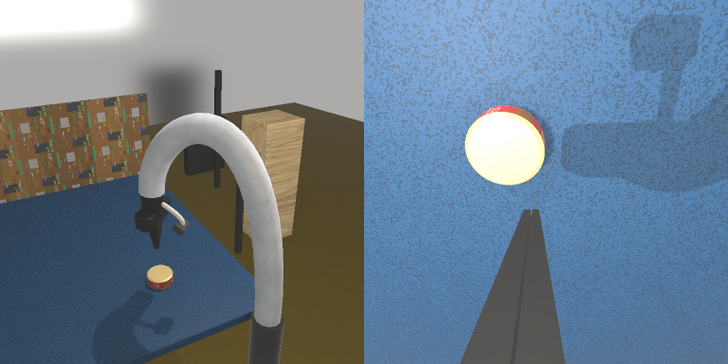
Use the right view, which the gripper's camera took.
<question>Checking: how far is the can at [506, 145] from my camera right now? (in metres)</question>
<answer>The can at [506, 145] appears at a camera distance of 0.234 metres.</answer>
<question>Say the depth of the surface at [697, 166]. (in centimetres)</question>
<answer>Measured from the camera, the surface at [697, 166] is 28.5 centimetres away.</answer>
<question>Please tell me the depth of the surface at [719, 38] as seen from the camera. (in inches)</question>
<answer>Seen from the camera, the surface at [719, 38] lies at a depth of 8.4 inches.</answer>
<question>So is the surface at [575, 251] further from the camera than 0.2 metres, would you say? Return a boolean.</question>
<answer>True</answer>
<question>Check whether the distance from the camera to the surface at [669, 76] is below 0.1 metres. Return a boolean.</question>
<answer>False</answer>
